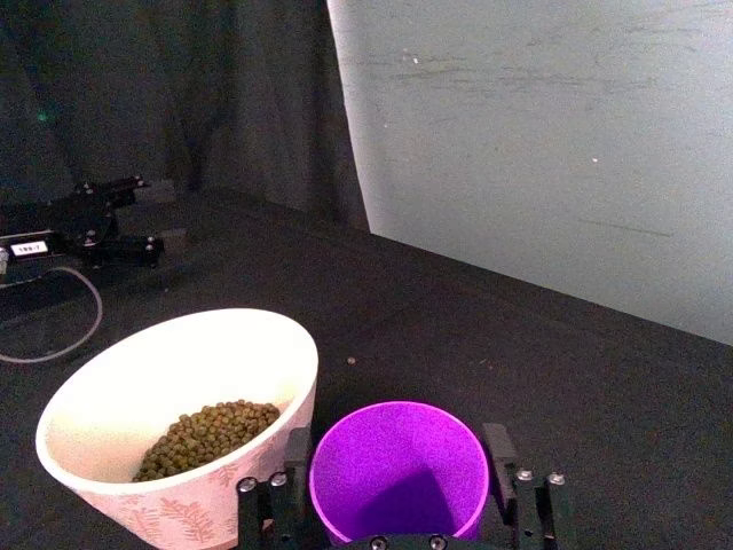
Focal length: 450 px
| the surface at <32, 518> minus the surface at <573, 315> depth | -121 mm |
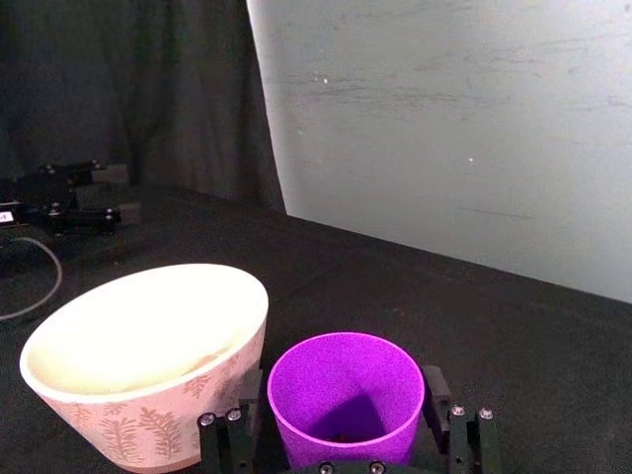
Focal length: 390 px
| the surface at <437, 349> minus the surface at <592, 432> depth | 76 mm |
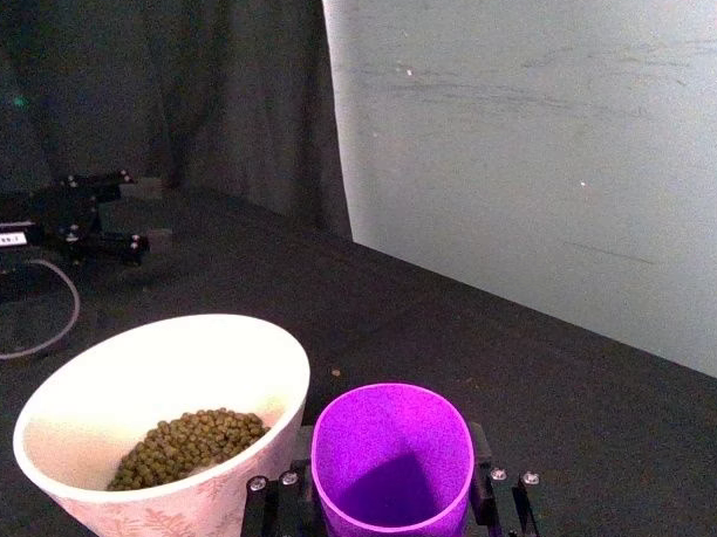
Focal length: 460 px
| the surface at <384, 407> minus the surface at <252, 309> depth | -283 mm |
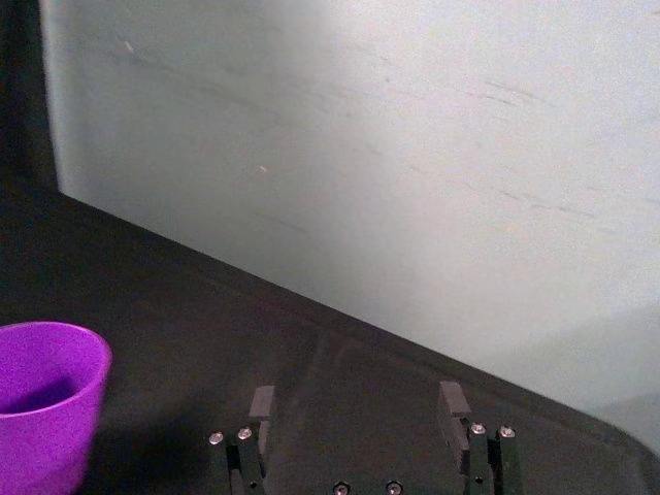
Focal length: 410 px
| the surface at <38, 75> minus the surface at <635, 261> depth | 113 mm |
